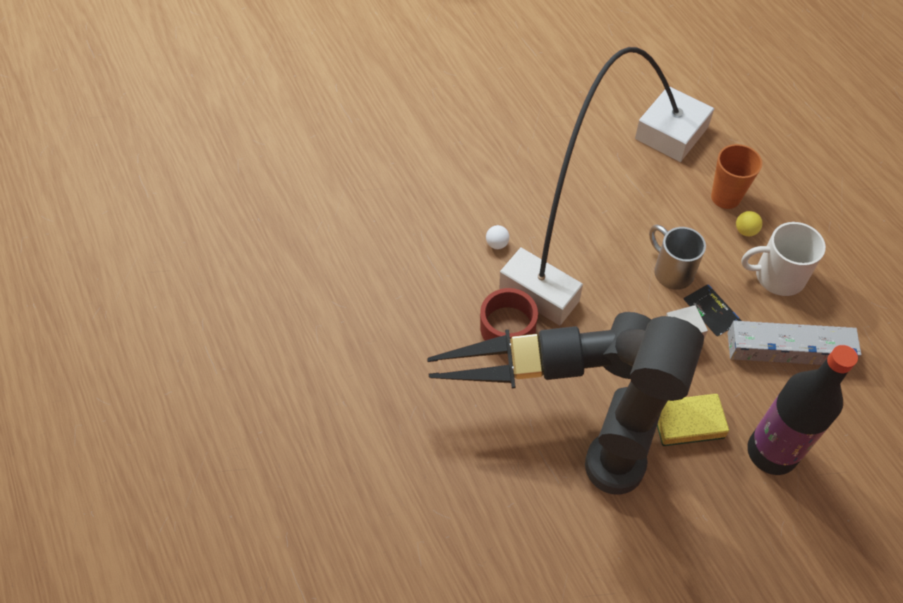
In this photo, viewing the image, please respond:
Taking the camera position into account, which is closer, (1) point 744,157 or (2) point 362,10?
(1) point 744,157

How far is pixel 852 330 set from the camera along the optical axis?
139.9cm

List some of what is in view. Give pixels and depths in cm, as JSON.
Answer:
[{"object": "box", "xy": [788, 342], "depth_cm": 139.0}, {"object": "bottle", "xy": [801, 414], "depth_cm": 116.3}]

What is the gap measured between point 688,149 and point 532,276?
42.8 centimetres

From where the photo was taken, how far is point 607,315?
1.467 meters

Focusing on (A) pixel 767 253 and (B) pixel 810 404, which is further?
(A) pixel 767 253

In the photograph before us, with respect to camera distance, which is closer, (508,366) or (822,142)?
(508,366)

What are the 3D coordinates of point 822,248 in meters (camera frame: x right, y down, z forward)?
(0.590, -0.085, 1.425)

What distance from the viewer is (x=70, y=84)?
69.48 inches

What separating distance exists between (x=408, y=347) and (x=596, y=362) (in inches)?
12.73

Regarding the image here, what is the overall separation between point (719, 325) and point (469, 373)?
44.4cm

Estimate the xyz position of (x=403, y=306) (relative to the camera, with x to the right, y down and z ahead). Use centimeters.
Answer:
(-7.9, 0.8, 148.3)

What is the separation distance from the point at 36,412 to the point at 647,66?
4.157 feet

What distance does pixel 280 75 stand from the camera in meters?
1.768

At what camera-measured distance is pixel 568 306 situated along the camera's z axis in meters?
1.434

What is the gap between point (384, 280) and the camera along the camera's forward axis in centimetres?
151.0

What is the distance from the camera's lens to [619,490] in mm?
1288

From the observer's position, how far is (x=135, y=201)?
160.8 cm
